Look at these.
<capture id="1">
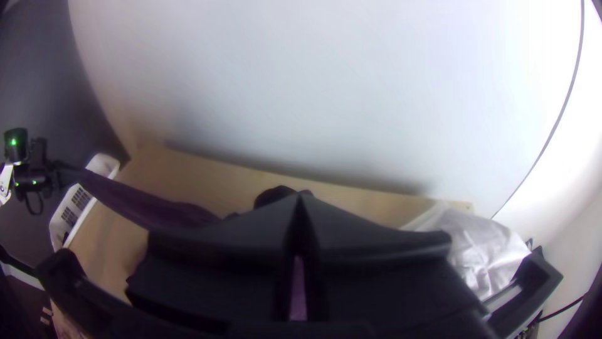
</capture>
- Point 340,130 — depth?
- 0.569 meters
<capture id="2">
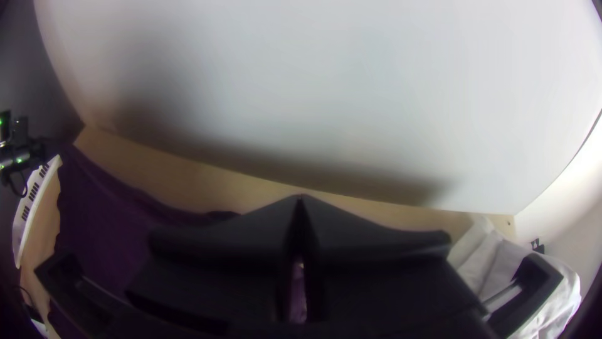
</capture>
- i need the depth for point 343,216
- 0.064 meters
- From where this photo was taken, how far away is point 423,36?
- 0.213 meters
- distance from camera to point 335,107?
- 0.334 meters
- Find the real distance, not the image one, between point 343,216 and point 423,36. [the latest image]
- 0.258 meters
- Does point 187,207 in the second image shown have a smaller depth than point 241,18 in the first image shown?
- Yes
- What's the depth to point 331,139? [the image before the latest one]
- 0.598 meters
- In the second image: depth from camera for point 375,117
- 0.328 meters
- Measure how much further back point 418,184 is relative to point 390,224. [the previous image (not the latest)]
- 0.171 meters
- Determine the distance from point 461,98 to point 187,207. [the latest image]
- 0.452 meters
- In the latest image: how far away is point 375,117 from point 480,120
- 0.189 meters
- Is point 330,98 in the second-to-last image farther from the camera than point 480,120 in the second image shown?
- Yes
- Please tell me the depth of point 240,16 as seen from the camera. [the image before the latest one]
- 0.433 meters
